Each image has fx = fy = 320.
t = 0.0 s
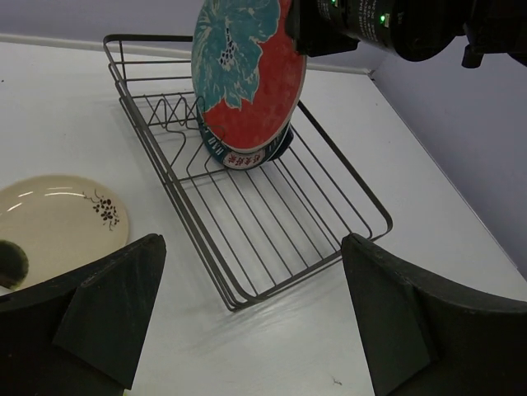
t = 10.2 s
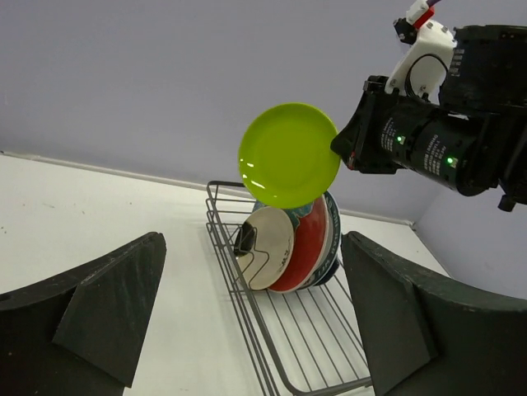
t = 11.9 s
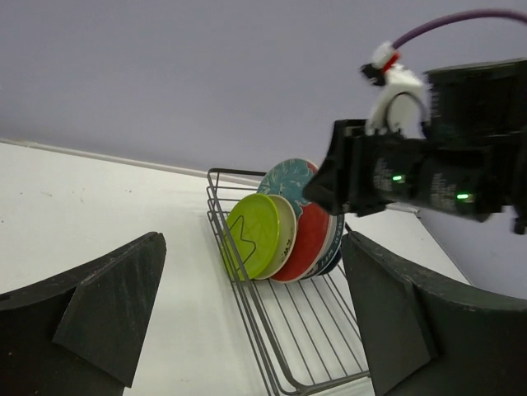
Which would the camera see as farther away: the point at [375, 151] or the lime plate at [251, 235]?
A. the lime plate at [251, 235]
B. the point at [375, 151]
A
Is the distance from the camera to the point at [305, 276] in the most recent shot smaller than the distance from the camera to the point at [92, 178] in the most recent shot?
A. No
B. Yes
B
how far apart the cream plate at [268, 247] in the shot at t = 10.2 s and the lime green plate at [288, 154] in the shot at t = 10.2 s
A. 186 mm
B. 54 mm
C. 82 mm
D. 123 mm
A
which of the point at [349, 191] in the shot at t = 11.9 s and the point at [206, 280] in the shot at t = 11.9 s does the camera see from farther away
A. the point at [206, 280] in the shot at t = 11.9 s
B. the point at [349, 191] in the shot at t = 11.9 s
A
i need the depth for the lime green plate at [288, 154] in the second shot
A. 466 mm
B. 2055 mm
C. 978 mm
A
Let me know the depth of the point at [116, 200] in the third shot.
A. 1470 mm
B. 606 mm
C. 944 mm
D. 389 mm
B
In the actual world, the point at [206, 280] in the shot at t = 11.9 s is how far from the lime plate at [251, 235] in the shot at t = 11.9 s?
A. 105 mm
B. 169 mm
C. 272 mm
A
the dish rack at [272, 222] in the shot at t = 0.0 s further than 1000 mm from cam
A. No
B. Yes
A
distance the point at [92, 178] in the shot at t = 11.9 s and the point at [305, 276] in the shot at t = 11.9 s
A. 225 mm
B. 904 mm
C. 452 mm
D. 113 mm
C
